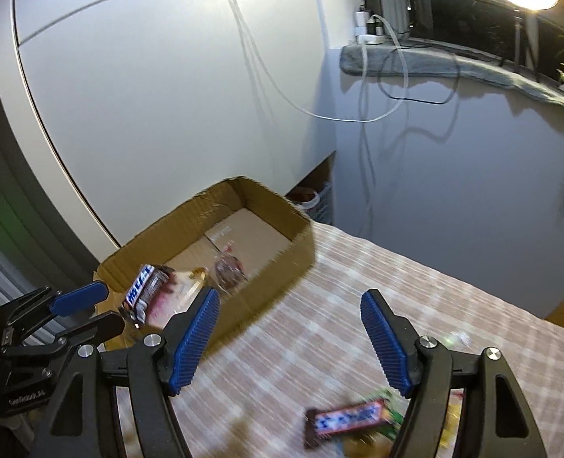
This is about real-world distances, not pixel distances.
Straight-line distance, the point at (x=227, y=374) to the point at (x=84, y=292): 154 mm.
Weighing the point at (x=109, y=283) against the point at (x=227, y=374) for camera distance, the nearer is the point at (x=227, y=374).
Measured from the camera, the point at (x=84, y=292) is 146 mm away.
distance from the point at (x=349, y=84) to the point at (x=366, y=310) is roughly 621 mm
The depth of the point at (x=287, y=43) is 415 mm.
From the camera's viewpoint, the closer of the point at (x=349, y=84) and the point at (x=137, y=146) is the point at (x=137, y=146).
Looking through the camera, the point at (x=366, y=310) is about 104 mm away.
Going straight from the point at (x=287, y=43) to the point at (x=109, y=283) covers 551 mm.
